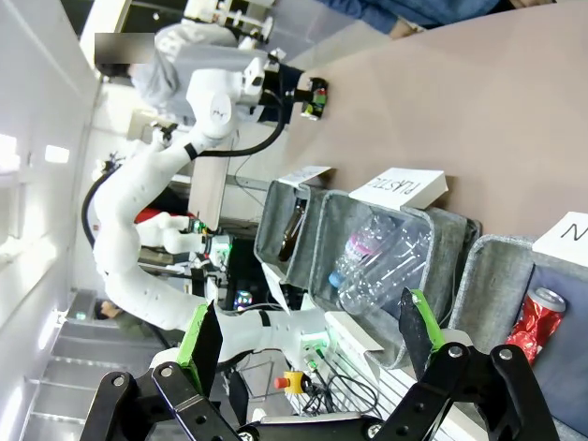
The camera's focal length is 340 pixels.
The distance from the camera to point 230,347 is 33 in.
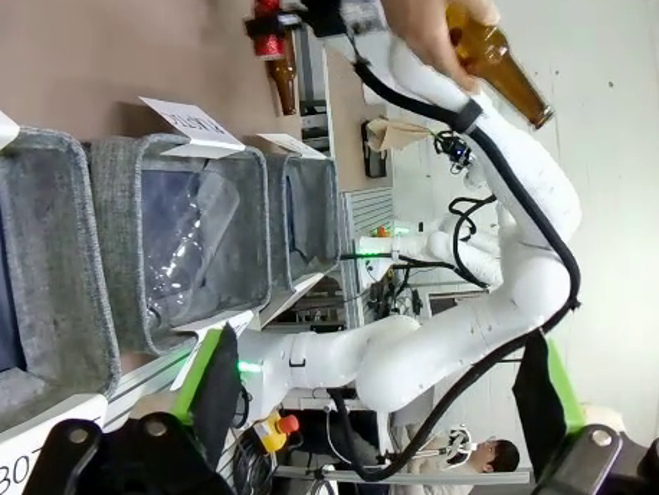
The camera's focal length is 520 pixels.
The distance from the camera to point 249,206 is 29 in.
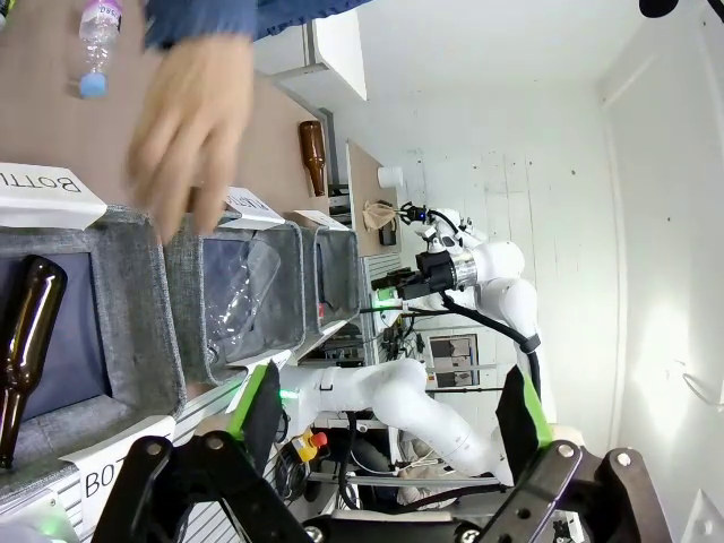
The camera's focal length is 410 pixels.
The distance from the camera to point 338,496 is 44 in.
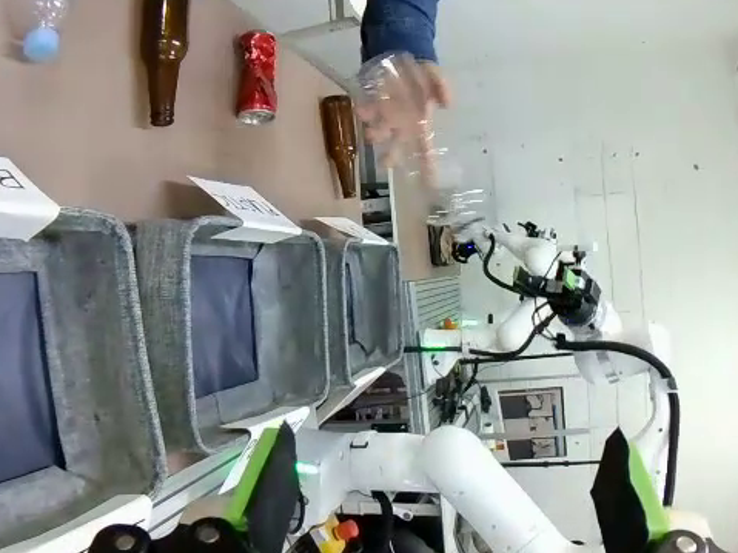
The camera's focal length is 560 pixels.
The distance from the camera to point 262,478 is 5 in.
